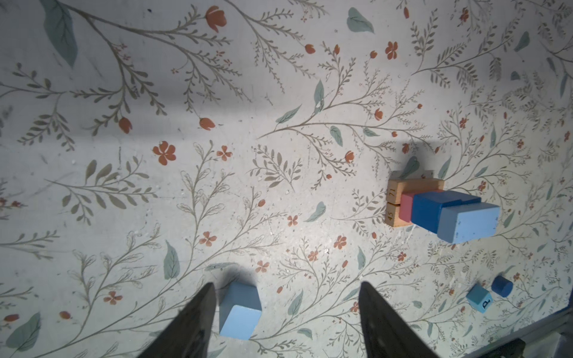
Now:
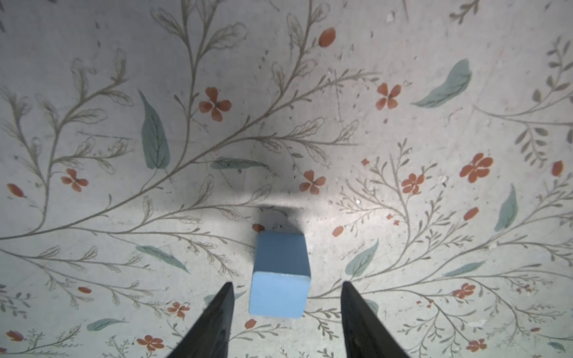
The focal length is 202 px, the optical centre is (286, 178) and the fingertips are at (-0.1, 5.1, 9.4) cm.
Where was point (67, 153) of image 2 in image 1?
[112, 282]
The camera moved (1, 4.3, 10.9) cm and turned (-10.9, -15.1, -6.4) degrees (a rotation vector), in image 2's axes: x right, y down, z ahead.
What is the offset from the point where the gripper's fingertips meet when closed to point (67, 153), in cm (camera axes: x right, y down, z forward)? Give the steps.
Same point in image 1: (112, 282)
Lens distortion: small
Corrected for the turn = (112, 282) rotated by (10.9, 15.1, 6.4) degrees = (190, 212)
Parallax in x = 190 − 67 = 123 px
Pixels from centre = 190 − 286 = -96 px
Depth = (focal length × move right − pixels from centre × move ahead) / parallax = (202 × 1 − (-96) × 10.9) / 123 = (202 − (-1046.4)) / 123 = 1248.4 / 123 = 10.1 cm
Right of the camera ≈ -11.1 cm
Down from the camera ≈ -1.2 cm
Offset = (right, down, depth) − fingertips = (-11.1, -1.2, 10.1) − (-0.1, 5.1, 9.4) = (-11.0, -6.3, 0.7) cm
Between the fingers? no
